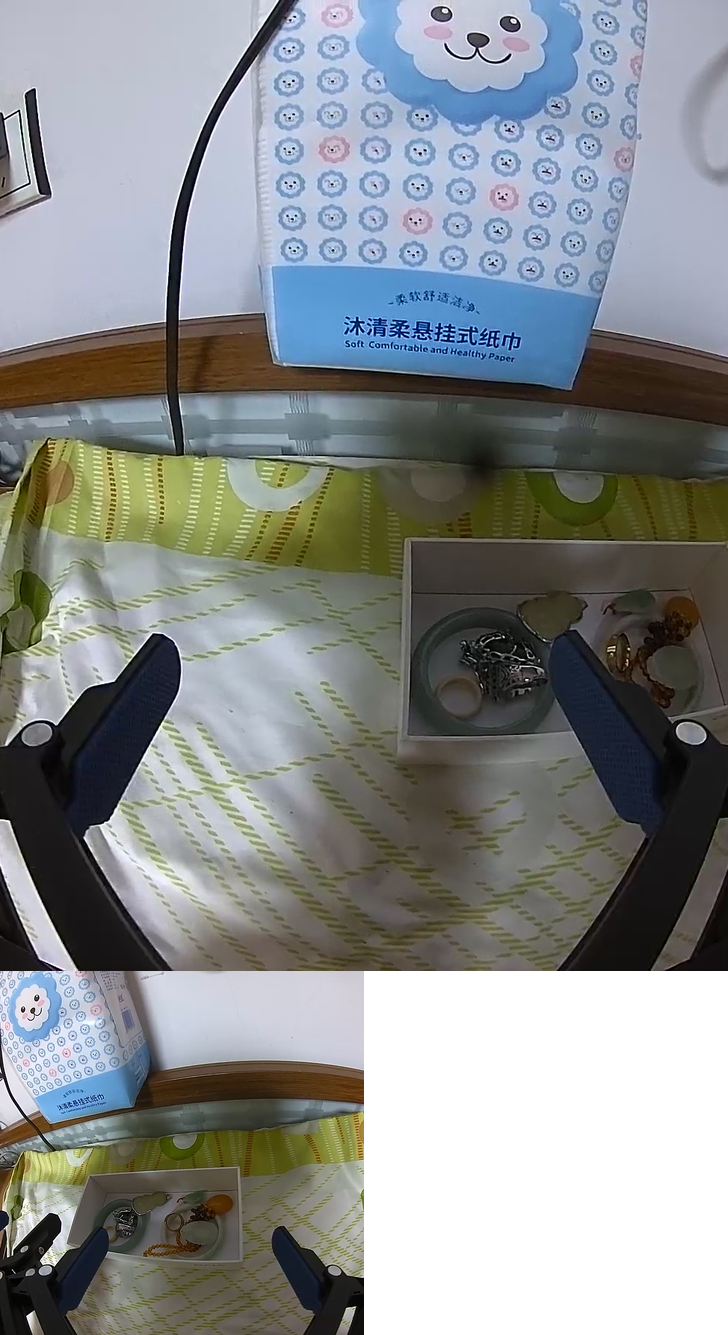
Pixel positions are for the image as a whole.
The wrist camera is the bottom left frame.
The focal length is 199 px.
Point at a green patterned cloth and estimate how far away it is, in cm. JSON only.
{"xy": [305, 1207], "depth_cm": 19.2}
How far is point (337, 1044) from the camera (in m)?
0.159
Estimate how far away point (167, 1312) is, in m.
0.165
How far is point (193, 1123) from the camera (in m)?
0.297
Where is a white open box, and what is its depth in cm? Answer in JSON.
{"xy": [230, 1231], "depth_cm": 20.1}
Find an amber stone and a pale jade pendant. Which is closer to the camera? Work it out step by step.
Amber stone: at (219, 1202), depth ≈ 20.9 cm
Pale jade pendant: at (150, 1202), depth ≈ 23.5 cm
Compare the depths: 20.9 < 23.5
Answer: amber stone
